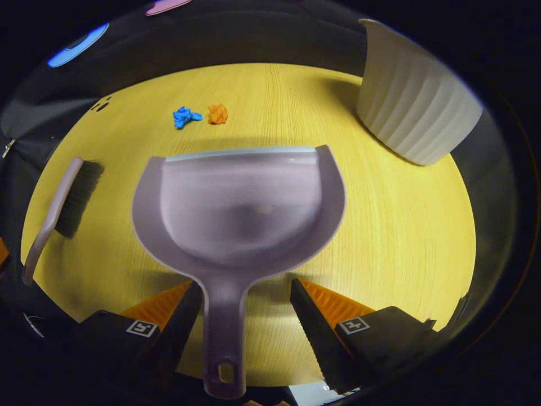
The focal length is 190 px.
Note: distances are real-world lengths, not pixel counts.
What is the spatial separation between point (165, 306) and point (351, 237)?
0.584 ft

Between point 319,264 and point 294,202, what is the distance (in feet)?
0.238

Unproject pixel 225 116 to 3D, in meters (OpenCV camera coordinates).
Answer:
(-0.059, -0.141, 0.226)

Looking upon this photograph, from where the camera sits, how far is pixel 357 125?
243mm

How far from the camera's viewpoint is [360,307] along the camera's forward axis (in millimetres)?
88

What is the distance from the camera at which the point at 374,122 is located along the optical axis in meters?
0.208

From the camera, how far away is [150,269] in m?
0.147

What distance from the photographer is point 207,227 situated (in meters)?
0.163

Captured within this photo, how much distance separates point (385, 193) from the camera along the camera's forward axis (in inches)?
7.66

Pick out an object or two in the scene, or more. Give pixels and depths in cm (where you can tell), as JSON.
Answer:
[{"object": "broom", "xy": [65, 206]}, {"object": "lilac dustpan", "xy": [238, 208], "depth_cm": 17.2}, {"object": "blue scrap", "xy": [184, 117], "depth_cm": 21.2}, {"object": "white ribbed garbage bin", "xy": [415, 110]}]

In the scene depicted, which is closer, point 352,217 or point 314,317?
point 314,317

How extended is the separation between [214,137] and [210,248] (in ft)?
0.527

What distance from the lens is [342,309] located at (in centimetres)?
8.9

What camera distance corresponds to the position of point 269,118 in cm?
23.6

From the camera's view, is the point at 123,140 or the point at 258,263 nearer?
the point at 258,263

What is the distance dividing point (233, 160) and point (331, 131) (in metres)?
0.151

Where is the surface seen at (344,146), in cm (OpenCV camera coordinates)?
(10.3, -8.6, 22.0)

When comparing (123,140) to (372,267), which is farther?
(123,140)
